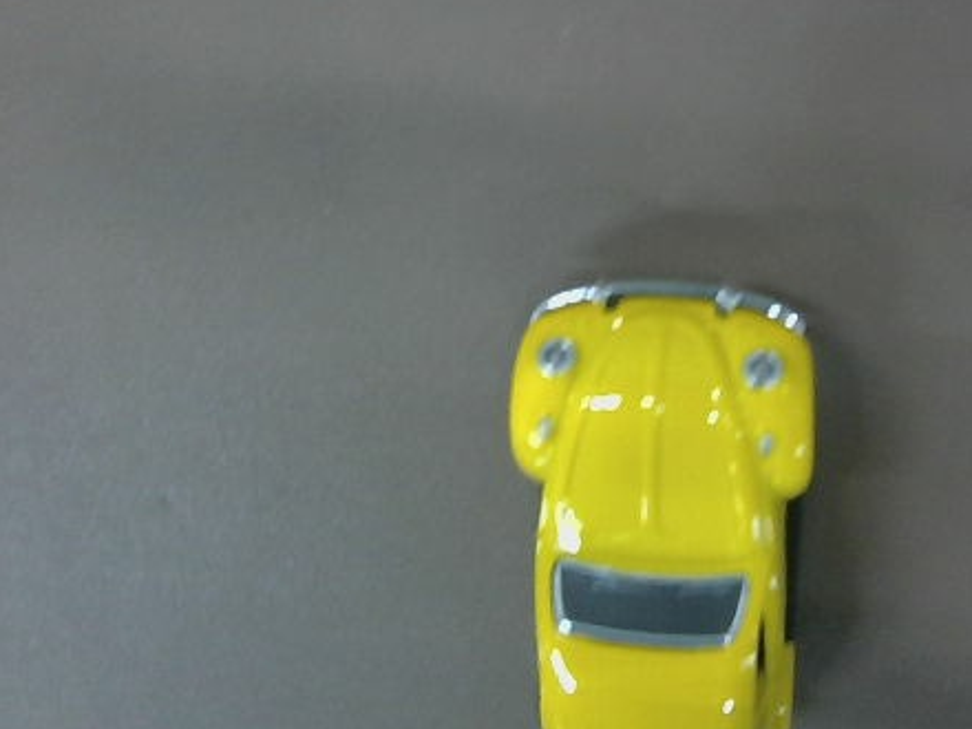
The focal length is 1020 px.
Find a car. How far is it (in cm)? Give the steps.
Location: (661, 394)
Endpoints: (535, 541), (785, 541)
Size in pixels = 785 - 535 = 250 px
Physical size ≈ 4.3 cm
Depth = focal length * physical size / size in pixels = 1020 * 4.3 / 250 = 17.5 cm
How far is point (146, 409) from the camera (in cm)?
21.1
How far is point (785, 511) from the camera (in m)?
0.182
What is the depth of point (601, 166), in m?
0.173
